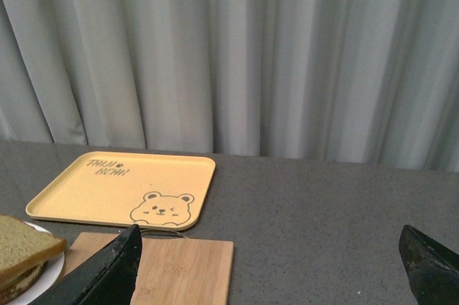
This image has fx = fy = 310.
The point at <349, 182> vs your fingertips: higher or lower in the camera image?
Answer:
In the camera image, the point at <349, 182> appears higher than the fingertips.
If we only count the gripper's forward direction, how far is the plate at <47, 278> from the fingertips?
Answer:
I'd say 202 millimeters.
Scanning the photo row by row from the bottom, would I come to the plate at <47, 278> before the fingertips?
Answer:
Yes.
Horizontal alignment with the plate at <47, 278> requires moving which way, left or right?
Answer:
Left, no doubt.
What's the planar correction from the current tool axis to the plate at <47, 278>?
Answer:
It's 261 millimeters left and 270 millimeters down in the gripper's frame.
